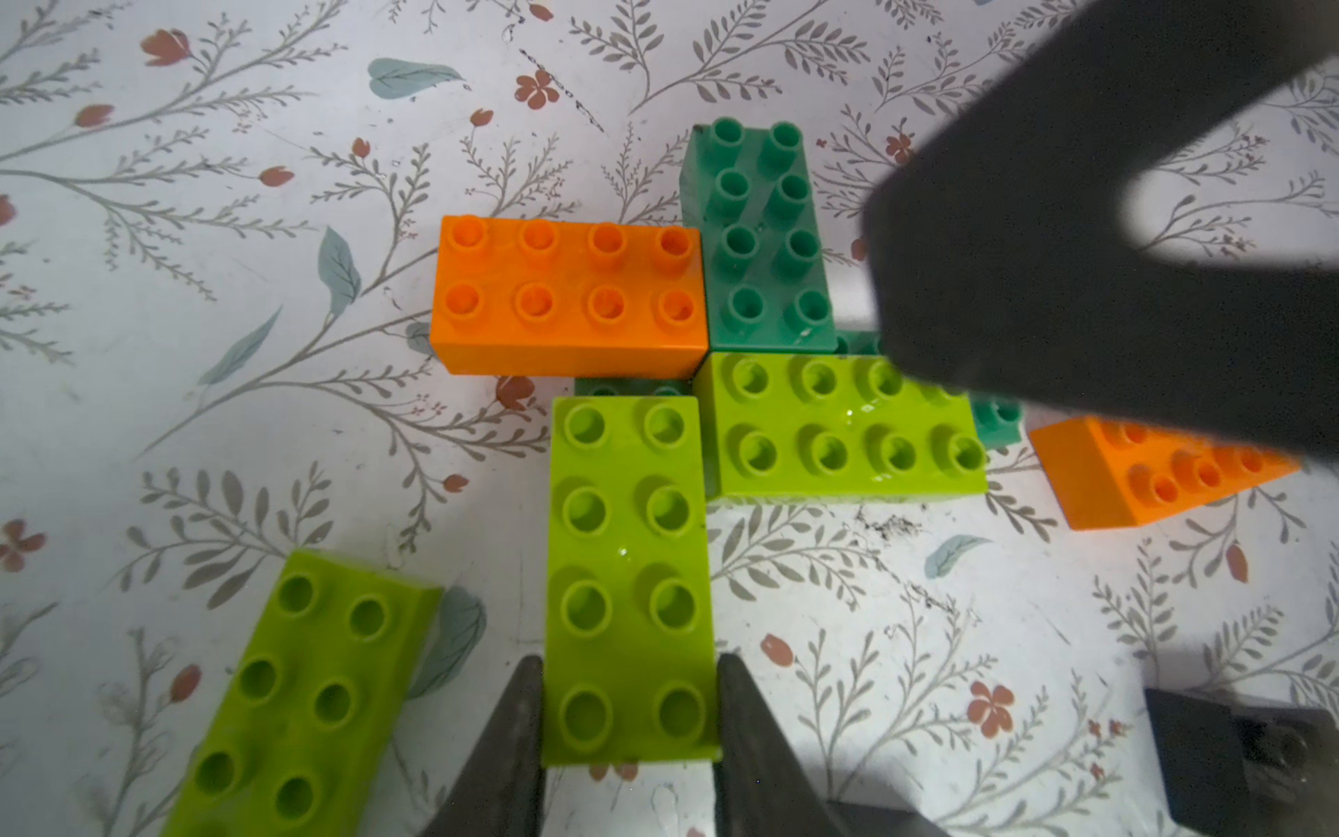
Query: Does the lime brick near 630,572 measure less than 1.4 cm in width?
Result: nope
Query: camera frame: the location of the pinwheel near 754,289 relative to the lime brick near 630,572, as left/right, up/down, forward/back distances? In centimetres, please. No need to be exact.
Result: right: 3 cm, then up: 6 cm, then forward: 3 cm
